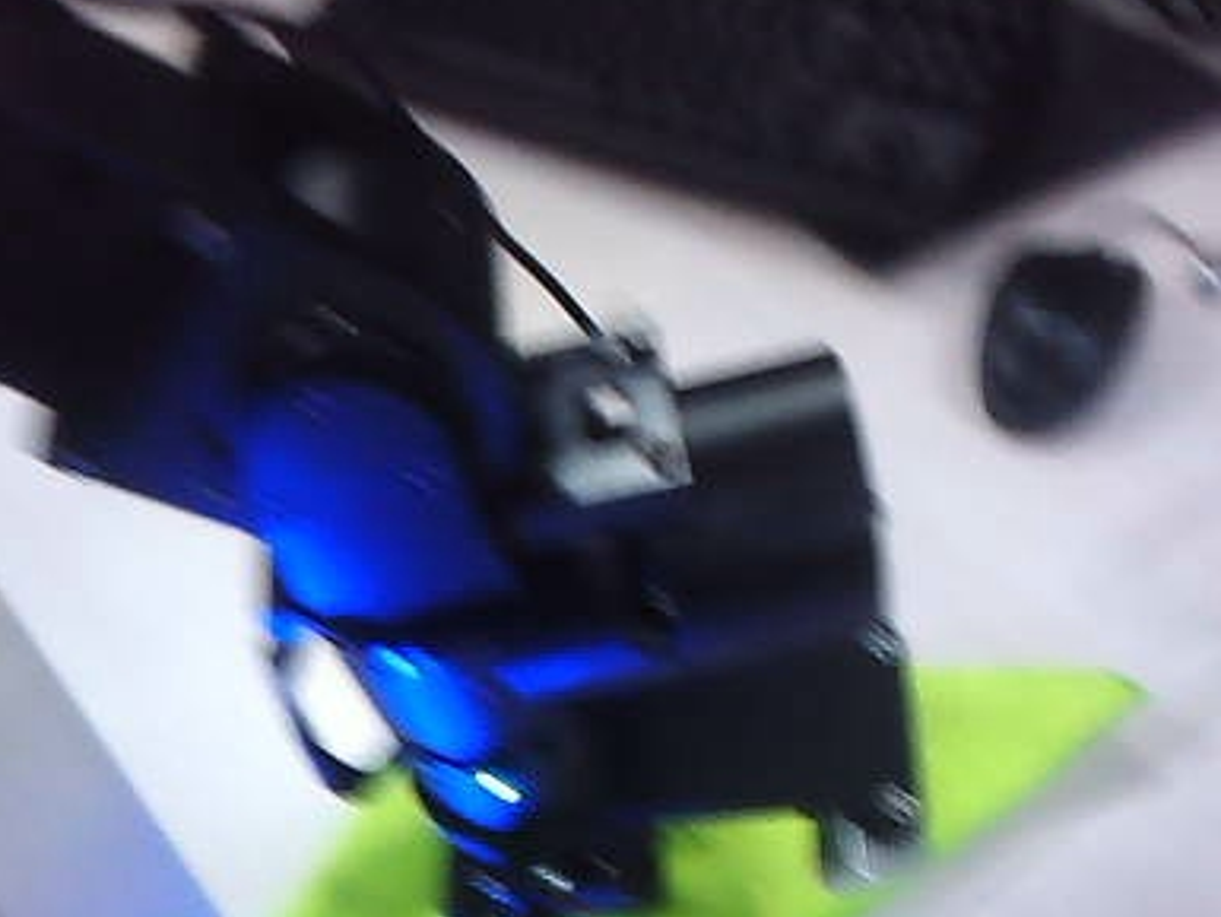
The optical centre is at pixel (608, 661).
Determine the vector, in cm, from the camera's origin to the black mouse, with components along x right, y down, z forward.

17.8, -13.4, 56.0

